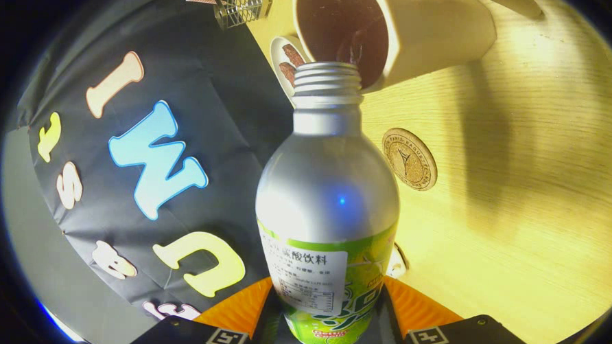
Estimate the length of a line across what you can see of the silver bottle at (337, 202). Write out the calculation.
Physical size ≈ 5.5 cm
Opposite edges: (258, 220), (397, 189)
Apparent size = √((397 − 258)² + (220 − 189)²) = 142 px
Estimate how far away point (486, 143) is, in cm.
17.0
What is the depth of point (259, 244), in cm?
68.6
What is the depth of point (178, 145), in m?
0.548
